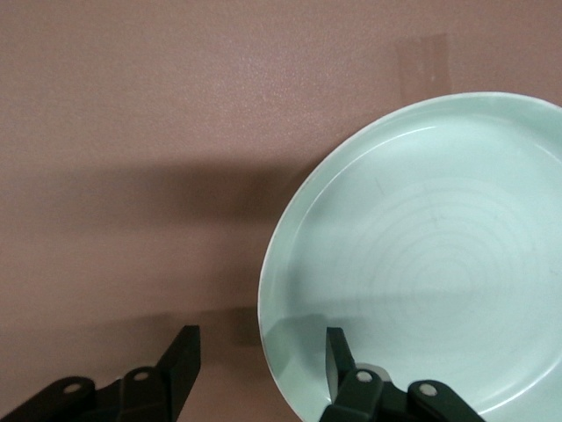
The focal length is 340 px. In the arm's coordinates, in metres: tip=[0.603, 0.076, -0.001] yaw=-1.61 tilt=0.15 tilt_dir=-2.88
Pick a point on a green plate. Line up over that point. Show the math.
Green plate: pixel (430, 264)
Going straight down, the gripper lands at: (262, 343)
Offset right in the picture: about 0.083 m
Offset up in the picture: about 0.036 m
Picture right, in the arm's axes = (cos(yaw), sin(yaw)) = (cos(-1.61), sin(-1.61)) = (-0.039, -0.999)
Picture up, in the arm's axes = (-sin(yaw), cos(yaw)) = (0.999, -0.039)
Move = offset right * picture right + offset up * picture up = 0.083 * (-0.039, -0.999) + 0.036 * (0.999, -0.039) = (0.033, -0.084) m
New position = tip + move = (0.603, 0.076) + (0.033, -0.084) = (0.636, -0.008) m
Length of the move = sqrt(0.033^2 + (-0.084)^2) = 0.090 m
Lined up to begin with (within 0.02 m)? 0.090 >= 0.02, so no
